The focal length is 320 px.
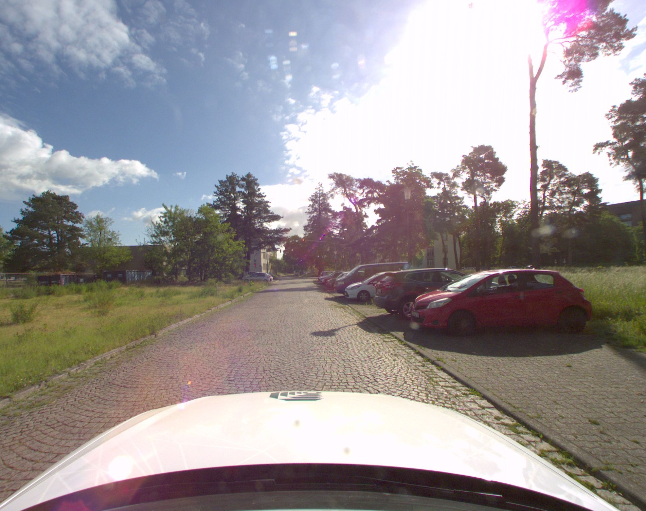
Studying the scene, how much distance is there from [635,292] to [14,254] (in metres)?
85.8

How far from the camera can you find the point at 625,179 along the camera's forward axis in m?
42.5

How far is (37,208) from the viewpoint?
5708 cm

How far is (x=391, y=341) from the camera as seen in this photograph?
7160mm

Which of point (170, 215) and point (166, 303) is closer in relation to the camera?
point (166, 303)

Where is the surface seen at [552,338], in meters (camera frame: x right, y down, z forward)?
(4.75, 1.74, 7.11)

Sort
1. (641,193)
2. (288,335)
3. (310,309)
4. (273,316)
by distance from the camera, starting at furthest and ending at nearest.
(641,193) > (310,309) > (273,316) > (288,335)

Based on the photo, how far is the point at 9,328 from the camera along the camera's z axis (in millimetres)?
8546

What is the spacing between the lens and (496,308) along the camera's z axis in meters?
7.71

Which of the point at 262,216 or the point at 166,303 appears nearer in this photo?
the point at 166,303

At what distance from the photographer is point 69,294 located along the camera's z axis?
67.9ft

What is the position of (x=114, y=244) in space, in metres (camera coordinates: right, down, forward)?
(-44.91, -2.42, 63.86)

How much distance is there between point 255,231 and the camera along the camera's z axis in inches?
2539

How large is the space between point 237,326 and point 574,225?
66.8m

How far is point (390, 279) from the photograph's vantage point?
10443 millimetres

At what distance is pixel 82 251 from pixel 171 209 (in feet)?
110

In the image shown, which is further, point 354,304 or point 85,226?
point 85,226

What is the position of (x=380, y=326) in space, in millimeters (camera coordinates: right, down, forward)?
(1584, 2012, 9255)

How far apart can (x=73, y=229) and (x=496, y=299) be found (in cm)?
7611

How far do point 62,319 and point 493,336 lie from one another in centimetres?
1300

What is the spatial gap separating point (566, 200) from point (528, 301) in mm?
69141

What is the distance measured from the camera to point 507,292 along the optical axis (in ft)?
25.6

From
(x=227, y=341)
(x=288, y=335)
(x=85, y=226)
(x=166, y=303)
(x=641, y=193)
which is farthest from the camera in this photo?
(x=85, y=226)
